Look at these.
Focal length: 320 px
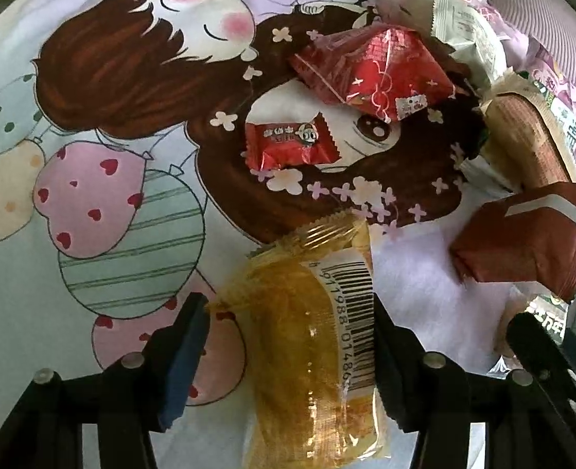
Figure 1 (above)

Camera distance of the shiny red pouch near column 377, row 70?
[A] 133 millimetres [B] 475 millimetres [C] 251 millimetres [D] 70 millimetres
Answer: A
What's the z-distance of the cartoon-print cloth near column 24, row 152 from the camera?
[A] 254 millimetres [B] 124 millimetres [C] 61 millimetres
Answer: B
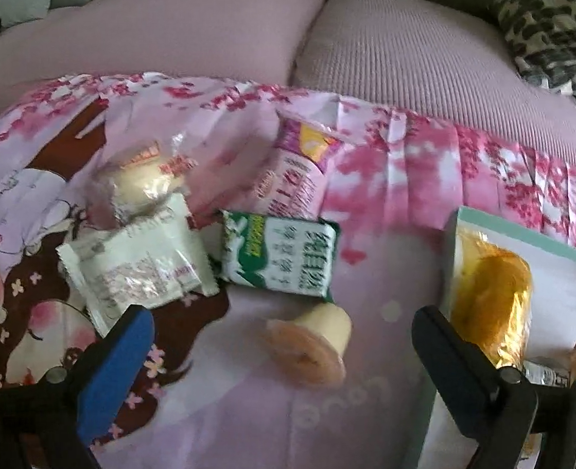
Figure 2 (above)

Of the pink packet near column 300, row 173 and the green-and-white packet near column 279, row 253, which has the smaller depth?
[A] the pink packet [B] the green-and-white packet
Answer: B
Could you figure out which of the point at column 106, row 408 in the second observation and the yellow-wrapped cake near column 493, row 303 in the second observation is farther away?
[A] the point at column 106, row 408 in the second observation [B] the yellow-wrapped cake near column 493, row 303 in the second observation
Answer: B
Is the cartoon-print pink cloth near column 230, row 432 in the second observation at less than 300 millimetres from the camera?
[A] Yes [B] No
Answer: A
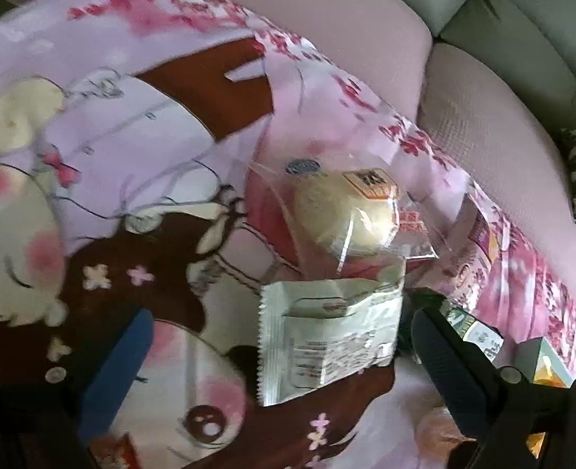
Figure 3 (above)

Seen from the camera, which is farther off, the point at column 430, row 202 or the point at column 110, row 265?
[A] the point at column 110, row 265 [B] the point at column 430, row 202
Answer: B
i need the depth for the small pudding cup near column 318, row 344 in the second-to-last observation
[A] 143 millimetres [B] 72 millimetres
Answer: A
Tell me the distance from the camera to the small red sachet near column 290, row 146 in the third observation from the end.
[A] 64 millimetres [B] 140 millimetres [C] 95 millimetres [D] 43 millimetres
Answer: B
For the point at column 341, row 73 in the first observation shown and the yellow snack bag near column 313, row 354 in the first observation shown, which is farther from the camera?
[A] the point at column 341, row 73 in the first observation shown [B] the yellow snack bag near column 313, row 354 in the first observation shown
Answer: A
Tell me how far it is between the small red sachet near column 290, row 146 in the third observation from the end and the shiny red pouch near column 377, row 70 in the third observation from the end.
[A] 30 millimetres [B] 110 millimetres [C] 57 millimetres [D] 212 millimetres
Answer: C
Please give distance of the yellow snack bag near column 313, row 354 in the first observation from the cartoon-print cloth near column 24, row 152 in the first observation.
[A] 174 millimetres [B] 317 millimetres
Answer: A
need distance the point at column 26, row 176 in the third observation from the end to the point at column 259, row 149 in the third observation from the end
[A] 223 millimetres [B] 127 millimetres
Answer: B
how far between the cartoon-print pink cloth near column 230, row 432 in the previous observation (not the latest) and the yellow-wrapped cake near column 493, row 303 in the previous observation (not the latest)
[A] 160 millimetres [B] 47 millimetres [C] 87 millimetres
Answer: A
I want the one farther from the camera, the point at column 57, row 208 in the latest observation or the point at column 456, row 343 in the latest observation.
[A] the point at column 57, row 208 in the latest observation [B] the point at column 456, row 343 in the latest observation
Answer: A
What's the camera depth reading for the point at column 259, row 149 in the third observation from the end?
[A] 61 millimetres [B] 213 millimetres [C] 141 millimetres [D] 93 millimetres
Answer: C
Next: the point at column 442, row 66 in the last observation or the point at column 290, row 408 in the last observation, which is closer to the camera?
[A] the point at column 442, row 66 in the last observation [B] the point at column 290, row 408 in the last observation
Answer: B
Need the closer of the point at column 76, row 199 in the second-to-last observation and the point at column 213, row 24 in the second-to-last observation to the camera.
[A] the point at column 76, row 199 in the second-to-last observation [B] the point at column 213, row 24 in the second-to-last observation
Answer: A
